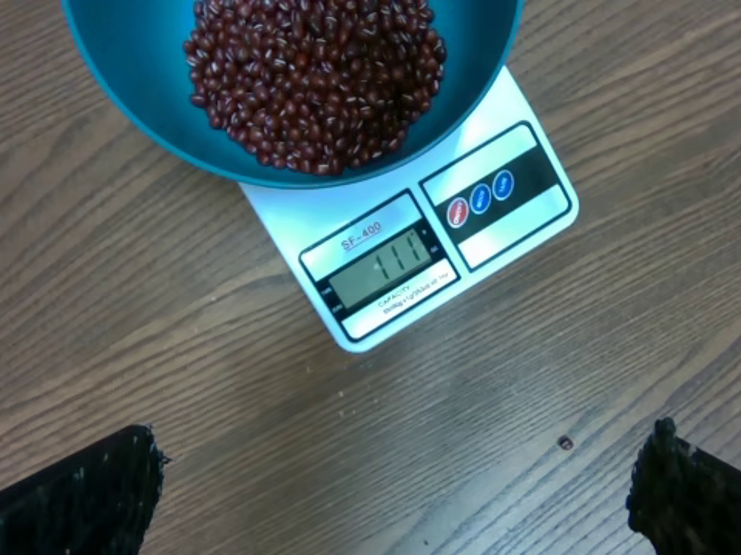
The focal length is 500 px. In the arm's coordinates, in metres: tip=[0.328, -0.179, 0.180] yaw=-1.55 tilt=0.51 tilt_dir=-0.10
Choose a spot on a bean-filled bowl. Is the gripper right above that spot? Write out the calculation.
Bean-filled bowl: pixel (300, 93)
Spot straight below the gripper: (382, 354)
Error right in the picture ≈ -0.038 m
Error up in the picture ≈ 0.123 m
Picture right, in the arm's axes = (cos(yaw), sin(yaw)) = (cos(-1.55), sin(-1.55)) = (0.021, -1.000)
Picture up, in the arm's axes = (-sin(yaw), cos(yaw)) = (1.000, 0.021)
Move = error right × picture right + error up × picture up = -0.038 × (0.021, -1.000) + 0.123 × (1.000, 0.021) = (0.122, 0.041) m
New position = tip + move = (0.328, -0.179) + (0.122, 0.041) = (0.450, -0.138) m
Distance to move = √(0.122² + 0.041²) = 0.129 m
Lined up (within 0.02 m)? 0.129 ≥ 0.02, so no
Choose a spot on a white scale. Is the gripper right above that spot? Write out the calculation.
White scale: pixel (392, 239)
Spot straight below the gripper: (382, 354)
Error right in the picture ≈ 0.004 m
Error up in the picture ≈ 0.062 m
Picture right, in the arm's axes = (cos(yaw), sin(yaw)) = (cos(-1.55), sin(-1.55)) = (0.021, -1.000)
Picture up, in the arm's axes = (-sin(yaw), cos(yaw)) = (1.000, 0.021)
Move = error right × picture right + error up × picture up = 0.004 × (0.021, -1.000) + 0.062 × (1.000, 0.021) = (0.062, -0.003) m
New position = tip + move = (0.328, -0.179) + (0.062, -0.003) = (0.390, -0.182) m
Distance to move = √(0.062² + (-0.003)²) = 0.062 m
Lined up (within 0.02 m)? 0.062 ≥ 0.02, so no
